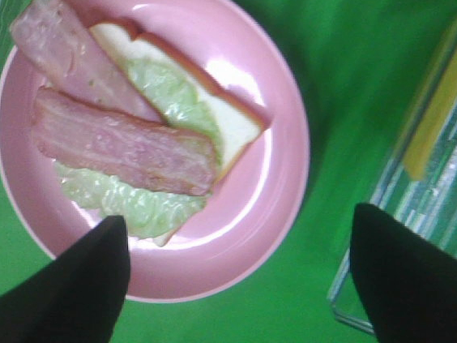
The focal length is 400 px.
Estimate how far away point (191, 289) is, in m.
0.269
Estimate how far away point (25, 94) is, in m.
0.274
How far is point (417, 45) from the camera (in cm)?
24.0
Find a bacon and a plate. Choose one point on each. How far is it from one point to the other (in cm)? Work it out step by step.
Bacon: pixel (155, 156), depth ≈ 25.0 cm
Plate: pixel (227, 239), depth ≈ 27.7 cm
Offset across the image ≈ 7.3 cm
Depth offset = 27.7 - 25.0 = 2.7 cm
Total distance = sqrt(offset across the image^2 + depth offset^2) = sqrt(7.3^2 + 2.7^2) = 7.8 cm
